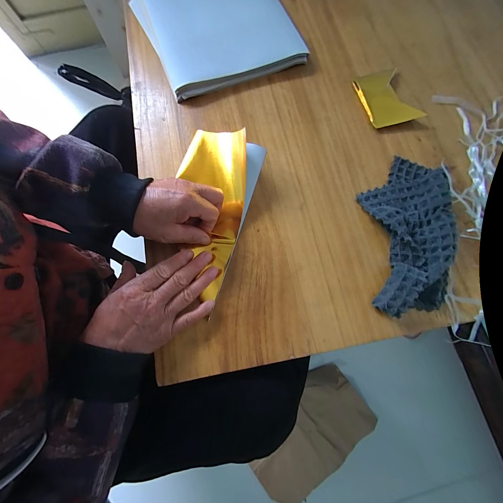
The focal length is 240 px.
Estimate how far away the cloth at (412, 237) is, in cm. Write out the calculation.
Edge pixels: (398, 156), (420, 310)
Actual span ~ 19.6 cm
Span in pixels = sqrt((420 - 398)**2 + (310 - 156)**2) = 156 px
Distance = focal length * actual span / span in pixels = 240 * 19.6 / 156 = 30.2 cm
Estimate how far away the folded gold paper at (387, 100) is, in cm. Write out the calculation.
Edge pixels: (375, 72), (400, 123)
Actual span ~ 8.7 cm
Span in pixels = sqrt((400 - 375)**2 + (123 - 72)**2) = 57 px
Distance = focal length * actual span / span in pixels = 240 * 8.7 / 57 = 36.6 cm
